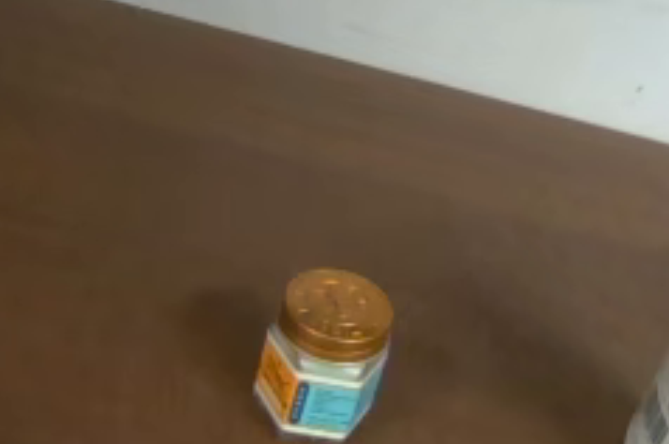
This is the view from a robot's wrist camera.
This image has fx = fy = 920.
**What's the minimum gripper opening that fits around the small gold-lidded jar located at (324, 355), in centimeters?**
4.1

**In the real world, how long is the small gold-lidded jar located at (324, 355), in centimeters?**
5.8

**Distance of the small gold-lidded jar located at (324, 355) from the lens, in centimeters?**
30.2

